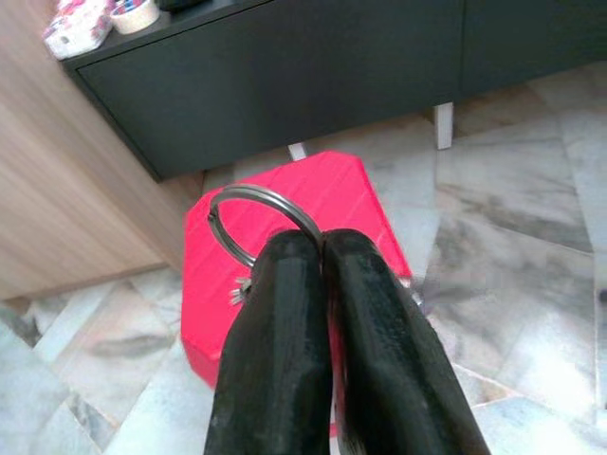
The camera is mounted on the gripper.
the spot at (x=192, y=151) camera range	0.919 m.
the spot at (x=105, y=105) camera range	0.811 m.
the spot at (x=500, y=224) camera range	0.880 m.
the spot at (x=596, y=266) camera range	0.764 m.
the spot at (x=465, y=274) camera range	0.831 m.
